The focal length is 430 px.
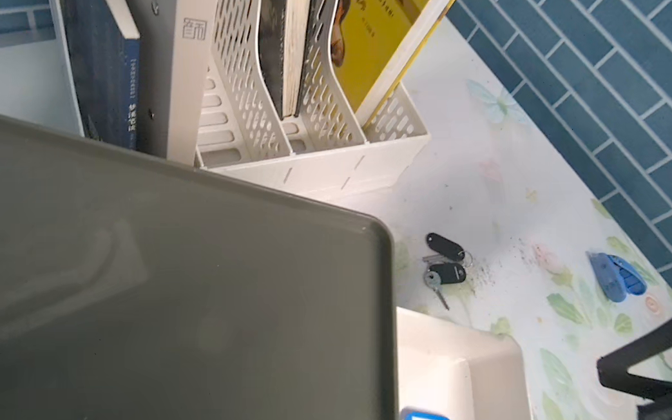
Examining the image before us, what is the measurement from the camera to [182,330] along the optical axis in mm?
161

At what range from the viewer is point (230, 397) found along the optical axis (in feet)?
0.518

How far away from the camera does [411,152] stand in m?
0.471

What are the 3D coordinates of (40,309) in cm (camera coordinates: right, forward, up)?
(-10.4, 14.6, -3.3)

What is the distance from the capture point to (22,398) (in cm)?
13.3

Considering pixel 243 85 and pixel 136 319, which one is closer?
pixel 136 319

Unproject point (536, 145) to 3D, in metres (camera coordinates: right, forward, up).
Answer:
(0.302, 0.676, 0.091)

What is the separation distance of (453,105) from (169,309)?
0.567 m

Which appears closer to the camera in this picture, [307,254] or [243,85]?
[307,254]

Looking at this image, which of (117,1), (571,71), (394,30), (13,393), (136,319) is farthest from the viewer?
(571,71)

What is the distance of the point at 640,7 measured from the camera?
59.7cm

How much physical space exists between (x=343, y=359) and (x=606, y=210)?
2.060 ft

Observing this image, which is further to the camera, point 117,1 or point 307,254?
point 117,1

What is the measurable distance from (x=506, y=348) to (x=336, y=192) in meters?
0.222

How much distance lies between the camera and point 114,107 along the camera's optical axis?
304 millimetres

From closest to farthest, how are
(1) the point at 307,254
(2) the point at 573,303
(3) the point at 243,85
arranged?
(1) the point at 307,254 → (3) the point at 243,85 → (2) the point at 573,303

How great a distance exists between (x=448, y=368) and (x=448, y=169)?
0.281 metres

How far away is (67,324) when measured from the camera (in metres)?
0.147

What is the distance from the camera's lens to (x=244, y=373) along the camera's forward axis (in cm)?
16.3

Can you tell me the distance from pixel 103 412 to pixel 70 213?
0.072m

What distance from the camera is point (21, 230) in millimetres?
156

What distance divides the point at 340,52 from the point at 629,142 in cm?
46.3

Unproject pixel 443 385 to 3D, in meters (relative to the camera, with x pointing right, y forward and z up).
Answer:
(0.084, 0.353, -0.131)
